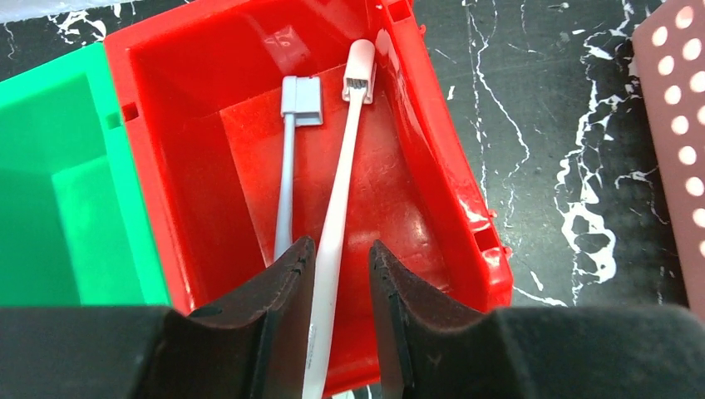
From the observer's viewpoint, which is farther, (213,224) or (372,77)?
(372,77)

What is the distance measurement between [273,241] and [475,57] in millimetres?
157

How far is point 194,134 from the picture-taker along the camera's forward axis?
175 millimetres

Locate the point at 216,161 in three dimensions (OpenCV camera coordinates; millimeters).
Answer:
(-68, -22, 189)

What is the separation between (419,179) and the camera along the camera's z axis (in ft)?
0.61

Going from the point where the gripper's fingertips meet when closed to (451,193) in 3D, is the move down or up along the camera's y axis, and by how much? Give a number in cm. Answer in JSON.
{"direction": "up", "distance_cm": 2.1}

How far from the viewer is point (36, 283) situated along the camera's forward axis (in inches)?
7.83

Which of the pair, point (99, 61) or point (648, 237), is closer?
point (99, 61)

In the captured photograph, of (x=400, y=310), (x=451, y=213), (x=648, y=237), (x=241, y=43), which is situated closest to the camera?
(x=400, y=310)

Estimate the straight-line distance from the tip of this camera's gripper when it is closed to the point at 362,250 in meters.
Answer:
0.06

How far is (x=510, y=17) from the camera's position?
8.06 inches

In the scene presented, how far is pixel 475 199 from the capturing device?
12.4 cm

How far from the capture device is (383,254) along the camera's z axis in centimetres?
11.9

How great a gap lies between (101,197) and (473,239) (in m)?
0.23

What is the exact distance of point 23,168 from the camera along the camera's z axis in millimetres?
207

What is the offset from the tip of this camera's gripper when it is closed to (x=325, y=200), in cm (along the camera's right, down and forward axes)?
(-0.9, -1.9, 5.6)

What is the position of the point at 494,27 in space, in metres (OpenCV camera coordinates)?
(0.086, -0.102, 0.205)

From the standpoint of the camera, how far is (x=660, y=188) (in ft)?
0.61

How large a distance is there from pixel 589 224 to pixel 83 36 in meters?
0.34

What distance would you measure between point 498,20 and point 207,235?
197mm

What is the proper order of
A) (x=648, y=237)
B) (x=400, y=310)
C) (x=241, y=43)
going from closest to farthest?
(x=400, y=310) → (x=241, y=43) → (x=648, y=237)

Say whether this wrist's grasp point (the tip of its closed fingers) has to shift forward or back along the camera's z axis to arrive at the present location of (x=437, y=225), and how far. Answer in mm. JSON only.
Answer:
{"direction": "forward", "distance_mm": 37}

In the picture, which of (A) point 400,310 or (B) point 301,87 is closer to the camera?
(A) point 400,310

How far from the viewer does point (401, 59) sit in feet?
0.43

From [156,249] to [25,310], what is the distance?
113 millimetres

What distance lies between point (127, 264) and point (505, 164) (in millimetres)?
233

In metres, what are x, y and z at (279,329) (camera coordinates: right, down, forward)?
(-0.013, 0.025, 0.072)
